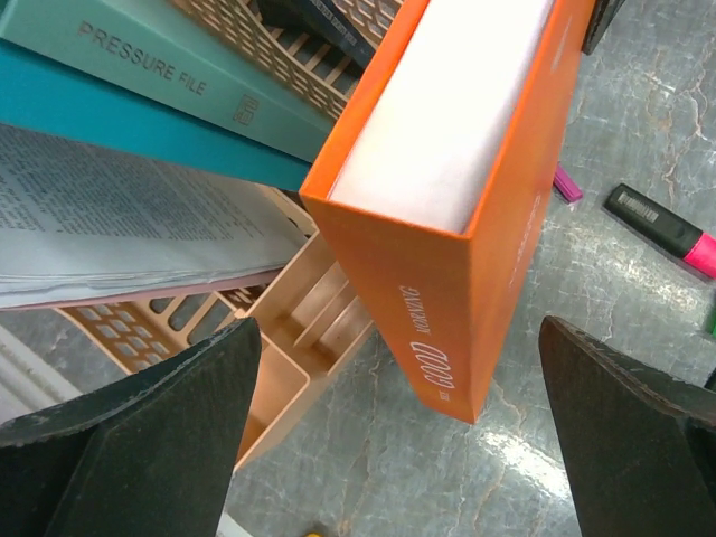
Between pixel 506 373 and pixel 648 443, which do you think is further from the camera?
pixel 506 373

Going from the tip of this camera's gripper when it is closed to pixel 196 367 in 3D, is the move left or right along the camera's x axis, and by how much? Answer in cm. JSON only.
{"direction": "left", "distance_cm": 4.8}

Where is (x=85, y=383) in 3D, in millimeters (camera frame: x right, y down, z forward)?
(-242, 103, 456)

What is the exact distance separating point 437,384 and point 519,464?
160 mm

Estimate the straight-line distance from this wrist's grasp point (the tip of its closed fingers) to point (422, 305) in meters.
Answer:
0.01

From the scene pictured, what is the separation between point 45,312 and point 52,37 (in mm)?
403

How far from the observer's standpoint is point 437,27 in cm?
12.6

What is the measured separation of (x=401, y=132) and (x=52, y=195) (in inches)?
7.92

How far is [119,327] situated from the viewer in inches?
15.64

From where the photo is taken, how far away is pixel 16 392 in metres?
0.49

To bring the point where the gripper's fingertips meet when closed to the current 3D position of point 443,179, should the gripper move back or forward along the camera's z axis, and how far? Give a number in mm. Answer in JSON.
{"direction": "back", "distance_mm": 41}

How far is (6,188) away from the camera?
8.83 inches

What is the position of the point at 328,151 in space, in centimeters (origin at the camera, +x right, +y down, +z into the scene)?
(-0.7, -2.7, 11.5)

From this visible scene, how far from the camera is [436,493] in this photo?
14.85 inches

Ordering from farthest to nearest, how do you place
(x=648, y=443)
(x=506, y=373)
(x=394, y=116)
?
(x=506, y=373) → (x=394, y=116) → (x=648, y=443)

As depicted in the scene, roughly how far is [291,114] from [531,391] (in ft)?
0.90

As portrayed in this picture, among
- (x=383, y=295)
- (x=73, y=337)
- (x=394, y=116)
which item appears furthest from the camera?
(x=73, y=337)

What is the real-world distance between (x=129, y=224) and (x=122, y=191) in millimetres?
34

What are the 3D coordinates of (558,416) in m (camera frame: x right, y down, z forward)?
(0.055, 0.040, 0.126)

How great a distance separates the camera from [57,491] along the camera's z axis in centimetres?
6.7

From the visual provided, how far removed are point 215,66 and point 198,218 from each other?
15.7cm

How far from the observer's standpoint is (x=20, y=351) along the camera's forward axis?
483 millimetres

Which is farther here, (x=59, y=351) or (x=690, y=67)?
(x=59, y=351)

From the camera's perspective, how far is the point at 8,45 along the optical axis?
0.13 metres

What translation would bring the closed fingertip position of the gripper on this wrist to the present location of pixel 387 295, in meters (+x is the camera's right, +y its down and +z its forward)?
(-0.003, -0.010, 0.005)

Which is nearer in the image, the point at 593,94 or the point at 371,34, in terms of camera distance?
the point at 593,94

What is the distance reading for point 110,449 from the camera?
78 mm
